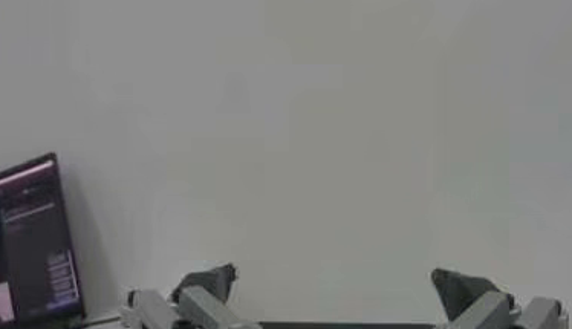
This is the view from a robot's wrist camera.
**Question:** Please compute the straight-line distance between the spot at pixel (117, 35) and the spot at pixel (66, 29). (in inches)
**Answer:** 3.4 in.

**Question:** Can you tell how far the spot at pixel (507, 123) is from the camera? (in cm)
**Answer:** 62.6 cm.

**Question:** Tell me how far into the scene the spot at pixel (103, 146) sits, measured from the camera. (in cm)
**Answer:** 78.1 cm.

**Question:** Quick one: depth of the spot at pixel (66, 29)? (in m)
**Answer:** 0.783 m.

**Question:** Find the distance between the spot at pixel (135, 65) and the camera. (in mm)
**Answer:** 757 mm.

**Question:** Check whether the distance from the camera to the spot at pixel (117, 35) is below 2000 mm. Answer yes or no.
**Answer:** Yes.

